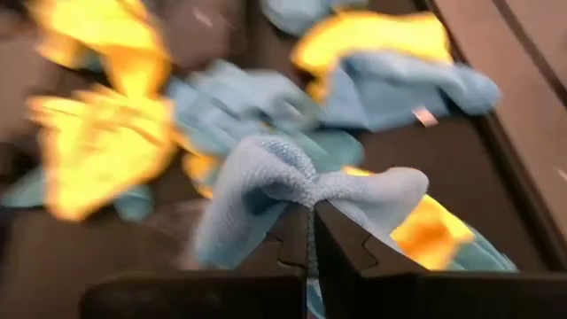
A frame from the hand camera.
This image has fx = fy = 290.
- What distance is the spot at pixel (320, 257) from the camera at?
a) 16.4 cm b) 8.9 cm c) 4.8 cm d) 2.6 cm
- b)
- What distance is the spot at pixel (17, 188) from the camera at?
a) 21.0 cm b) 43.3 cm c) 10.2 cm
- b)
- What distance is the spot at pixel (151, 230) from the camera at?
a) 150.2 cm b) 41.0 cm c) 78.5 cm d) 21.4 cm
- b)
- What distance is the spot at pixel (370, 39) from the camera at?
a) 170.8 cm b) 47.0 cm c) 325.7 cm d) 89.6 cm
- b)
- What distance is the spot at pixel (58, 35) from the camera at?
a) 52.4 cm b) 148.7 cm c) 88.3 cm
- a)
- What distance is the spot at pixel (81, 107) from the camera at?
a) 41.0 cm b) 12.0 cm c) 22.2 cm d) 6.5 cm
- a)
